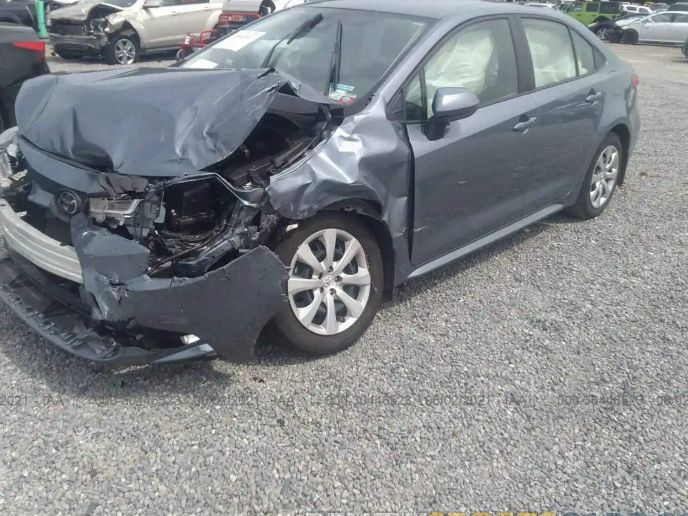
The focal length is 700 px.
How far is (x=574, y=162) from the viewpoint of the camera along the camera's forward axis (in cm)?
507

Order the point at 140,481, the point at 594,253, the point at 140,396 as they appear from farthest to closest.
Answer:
the point at 594,253 → the point at 140,396 → the point at 140,481

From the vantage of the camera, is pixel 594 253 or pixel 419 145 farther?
pixel 594 253

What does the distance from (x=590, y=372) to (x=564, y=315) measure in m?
0.64

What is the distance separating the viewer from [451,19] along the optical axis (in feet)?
13.3

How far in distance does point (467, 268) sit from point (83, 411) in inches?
105

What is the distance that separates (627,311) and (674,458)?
1394 millimetres

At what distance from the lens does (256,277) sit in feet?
9.64

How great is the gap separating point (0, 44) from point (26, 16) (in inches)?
390

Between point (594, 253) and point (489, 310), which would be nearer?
point (489, 310)

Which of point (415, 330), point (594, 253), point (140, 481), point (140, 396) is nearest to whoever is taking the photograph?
point (140, 481)

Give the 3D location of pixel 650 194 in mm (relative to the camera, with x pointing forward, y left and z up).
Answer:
(6576, -2848, 594)

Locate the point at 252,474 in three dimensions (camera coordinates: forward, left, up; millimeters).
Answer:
(2727, 356, -840)

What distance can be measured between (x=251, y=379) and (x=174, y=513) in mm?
893

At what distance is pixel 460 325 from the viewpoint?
155 inches

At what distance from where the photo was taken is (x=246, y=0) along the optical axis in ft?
47.6

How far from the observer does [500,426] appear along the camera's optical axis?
3106mm

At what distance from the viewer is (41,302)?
332 centimetres

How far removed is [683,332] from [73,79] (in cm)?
370

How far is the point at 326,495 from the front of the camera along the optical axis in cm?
265

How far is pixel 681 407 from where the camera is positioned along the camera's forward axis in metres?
3.32

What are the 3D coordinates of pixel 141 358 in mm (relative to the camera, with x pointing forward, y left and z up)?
(2925, 855, -424)

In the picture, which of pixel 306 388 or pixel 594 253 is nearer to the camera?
pixel 306 388
